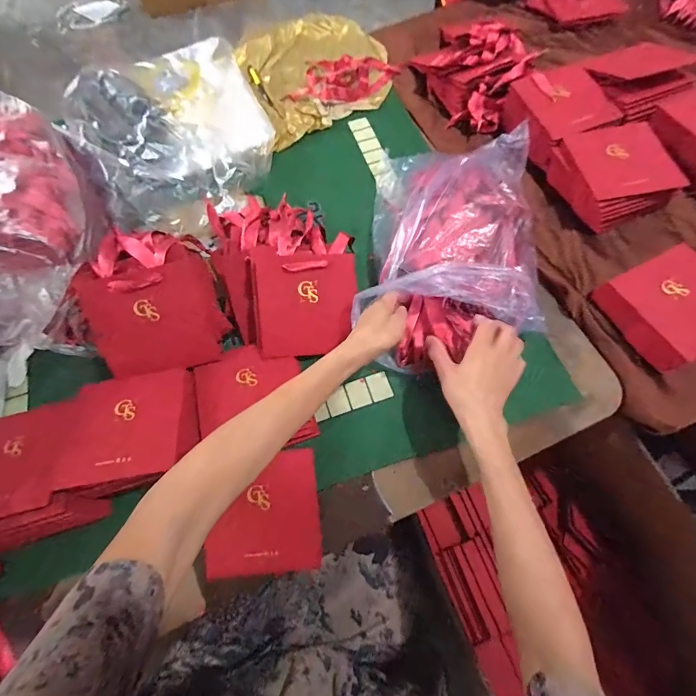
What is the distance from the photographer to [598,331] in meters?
0.537

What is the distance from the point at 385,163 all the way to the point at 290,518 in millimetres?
595

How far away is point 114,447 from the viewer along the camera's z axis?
1.524 feet

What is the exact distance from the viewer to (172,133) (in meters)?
0.676

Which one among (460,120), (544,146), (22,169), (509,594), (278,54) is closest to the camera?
(509,594)

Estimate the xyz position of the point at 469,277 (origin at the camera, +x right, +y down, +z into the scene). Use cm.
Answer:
(15.9, -9.2, 49.8)

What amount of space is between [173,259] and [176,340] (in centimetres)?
10.6

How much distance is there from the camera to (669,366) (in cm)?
49.5

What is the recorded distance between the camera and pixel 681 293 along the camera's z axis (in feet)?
1.699

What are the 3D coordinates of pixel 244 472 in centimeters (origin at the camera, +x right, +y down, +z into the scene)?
(-9.3, 11.2, 34.3)

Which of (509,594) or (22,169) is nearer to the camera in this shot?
(509,594)

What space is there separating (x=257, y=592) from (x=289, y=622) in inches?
3.09

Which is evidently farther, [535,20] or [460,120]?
[535,20]

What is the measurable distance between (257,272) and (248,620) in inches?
18.95

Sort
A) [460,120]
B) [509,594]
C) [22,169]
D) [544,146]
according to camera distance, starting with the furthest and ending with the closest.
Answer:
[460,120]
[544,146]
[22,169]
[509,594]

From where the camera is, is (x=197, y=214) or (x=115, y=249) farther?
(x=197, y=214)

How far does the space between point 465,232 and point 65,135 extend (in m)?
0.624

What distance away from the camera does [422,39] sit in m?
0.842

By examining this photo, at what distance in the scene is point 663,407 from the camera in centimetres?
51.2

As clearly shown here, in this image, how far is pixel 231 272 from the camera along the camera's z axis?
22.99 inches

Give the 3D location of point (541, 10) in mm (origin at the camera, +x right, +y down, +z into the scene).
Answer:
(432, -754, 851)

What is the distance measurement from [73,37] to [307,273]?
7.042 ft

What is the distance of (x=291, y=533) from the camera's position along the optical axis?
461mm
